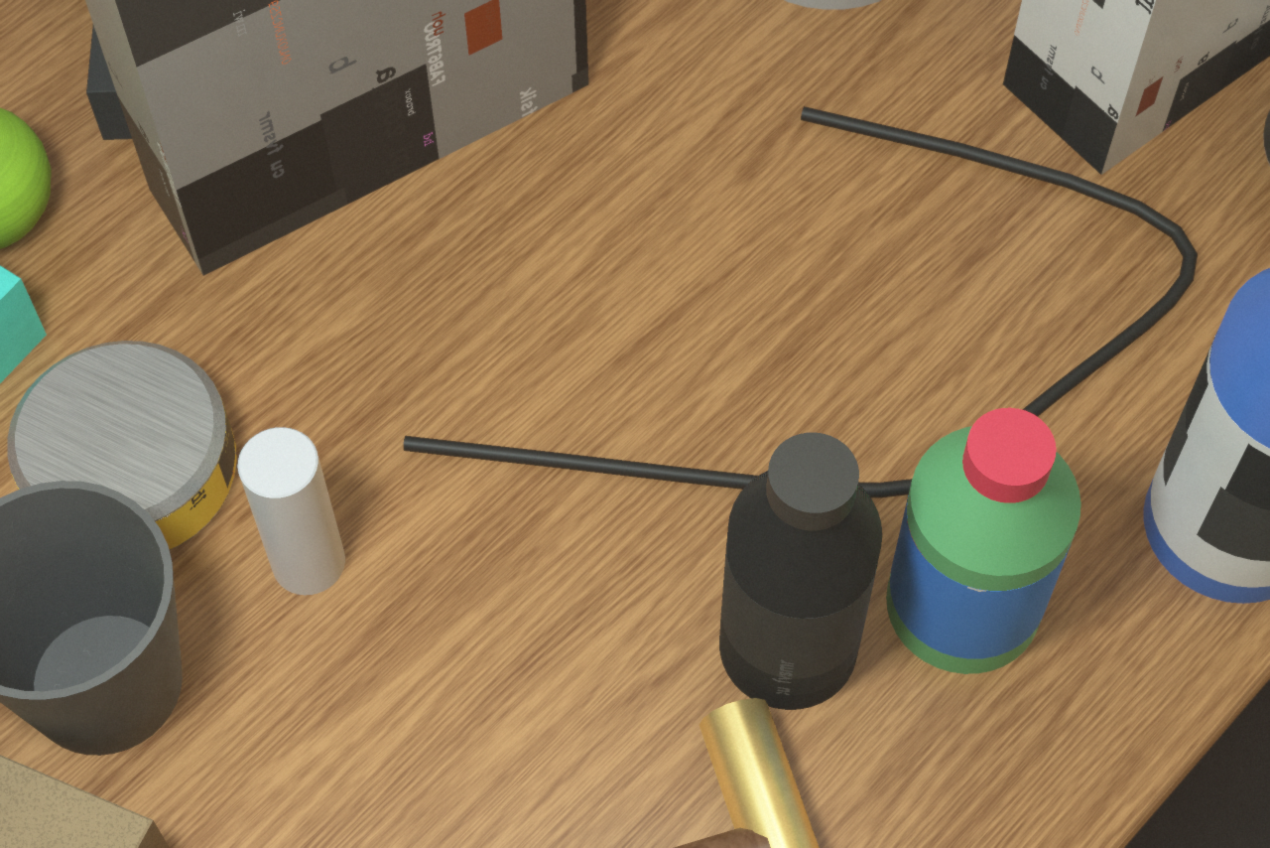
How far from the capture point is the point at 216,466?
853 mm

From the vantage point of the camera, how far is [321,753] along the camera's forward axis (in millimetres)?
828

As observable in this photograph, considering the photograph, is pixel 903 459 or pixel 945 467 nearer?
pixel 945 467

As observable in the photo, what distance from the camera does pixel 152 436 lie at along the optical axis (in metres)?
0.85

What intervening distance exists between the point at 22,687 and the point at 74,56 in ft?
1.02

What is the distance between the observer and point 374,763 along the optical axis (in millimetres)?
826

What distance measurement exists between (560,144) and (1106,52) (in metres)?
0.24

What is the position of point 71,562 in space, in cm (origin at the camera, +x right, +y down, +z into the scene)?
(-21.0, 5.2, 82.0)

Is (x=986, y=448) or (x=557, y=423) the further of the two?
(x=557, y=423)

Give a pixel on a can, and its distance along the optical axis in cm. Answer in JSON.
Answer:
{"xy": [129, 432], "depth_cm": 85.5}

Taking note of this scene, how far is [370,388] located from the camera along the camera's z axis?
2.967 ft

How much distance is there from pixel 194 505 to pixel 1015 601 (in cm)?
31.5

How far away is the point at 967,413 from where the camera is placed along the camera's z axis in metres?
0.90

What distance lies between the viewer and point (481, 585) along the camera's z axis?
33.90 inches

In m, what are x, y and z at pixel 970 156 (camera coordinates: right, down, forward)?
(0.146, -0.116, 0.955)

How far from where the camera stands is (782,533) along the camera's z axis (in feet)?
2.41

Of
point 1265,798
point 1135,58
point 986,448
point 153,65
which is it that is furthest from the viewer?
point 1265,798

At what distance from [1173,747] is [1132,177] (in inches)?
10.31
